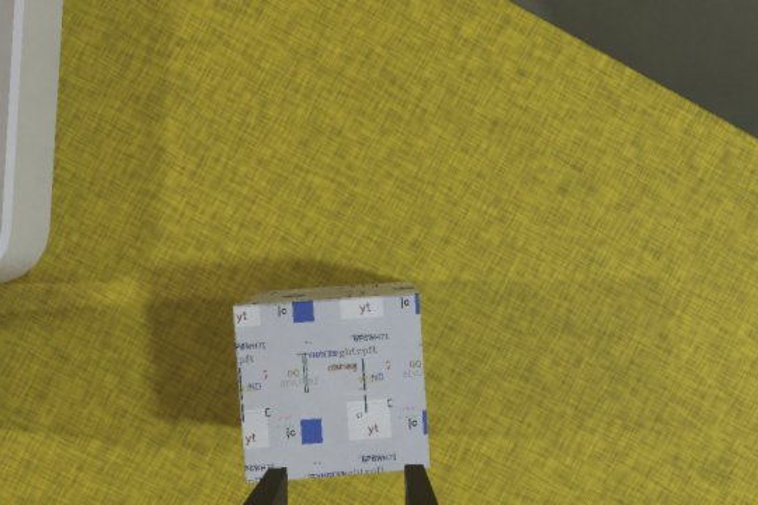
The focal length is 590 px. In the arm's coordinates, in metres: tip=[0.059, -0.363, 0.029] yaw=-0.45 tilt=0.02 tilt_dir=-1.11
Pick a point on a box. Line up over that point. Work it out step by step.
Box: pixel (331, 380)
Where the gripper would land: (358, 392)
Error right in the image: about -0.011 m
Error up in the image: about 0.006 m
Image right, in the arm's axes = (cos(yaw), sin(yaw)) = (cos(-0.45), sin(-0.45)) = (0.900, -0.435)
Image up, in the arm's axes = (-sin(yaw), cos(yaw)) = (0.435, 0.900)
Move = error right * image right + error up * image up = -0.011 * (0.900, -0.435) + 0.006 * (0.435, 0.900) = (-0.007, 0.010) m
New position = tip + move = (0.059, -0.363) + (-0.007, 0.010) = (0.052, -0.353) m
Length of the move = sqrt((-0.007)^2 + 0.010^2) = 0.012 m
Lined up to begin with (within 0.02 m)? 0.012 < 0.02, so yes
